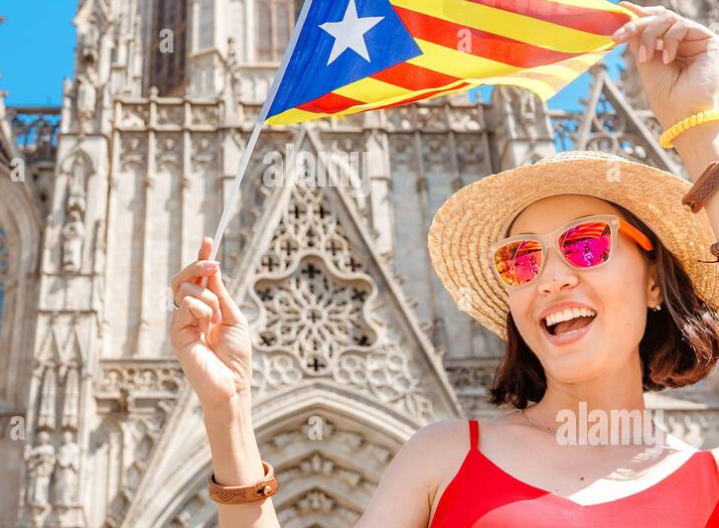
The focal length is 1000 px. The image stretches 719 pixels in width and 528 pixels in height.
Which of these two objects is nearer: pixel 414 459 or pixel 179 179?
pixel 414 459

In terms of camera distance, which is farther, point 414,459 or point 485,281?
point 485,281

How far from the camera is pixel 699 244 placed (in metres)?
2.94

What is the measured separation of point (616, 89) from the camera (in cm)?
1955

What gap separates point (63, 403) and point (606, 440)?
12.7 m

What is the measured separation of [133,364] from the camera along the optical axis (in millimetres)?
15687

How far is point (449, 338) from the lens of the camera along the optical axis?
16.7 meters

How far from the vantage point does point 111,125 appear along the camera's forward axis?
60.5 feet

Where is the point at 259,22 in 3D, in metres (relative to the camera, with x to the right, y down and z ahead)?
(-2.43, -5.89, 24.03)

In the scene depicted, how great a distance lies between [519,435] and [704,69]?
105 cm

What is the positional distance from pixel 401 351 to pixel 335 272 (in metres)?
1.73

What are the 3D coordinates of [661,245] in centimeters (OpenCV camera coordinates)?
(88, -6, 297)

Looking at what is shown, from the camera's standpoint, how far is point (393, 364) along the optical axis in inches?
613

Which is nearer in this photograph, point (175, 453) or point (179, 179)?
point (175, 453)

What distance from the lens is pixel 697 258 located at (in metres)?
2.95

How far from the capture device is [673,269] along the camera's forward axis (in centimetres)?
296

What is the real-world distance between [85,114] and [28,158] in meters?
1.70

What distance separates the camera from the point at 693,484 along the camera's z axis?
8.03ft

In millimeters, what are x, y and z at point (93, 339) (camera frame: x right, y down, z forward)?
(-4098, 1172, 15324)

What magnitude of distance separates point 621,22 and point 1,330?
15.3 metres

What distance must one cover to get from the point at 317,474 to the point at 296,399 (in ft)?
4.22

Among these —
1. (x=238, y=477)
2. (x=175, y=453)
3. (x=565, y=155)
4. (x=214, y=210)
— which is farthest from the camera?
(x=214, y=210)

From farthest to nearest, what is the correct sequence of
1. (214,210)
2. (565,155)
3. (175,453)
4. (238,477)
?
(214,210) > (175,453) > (565,155) > (238,477)
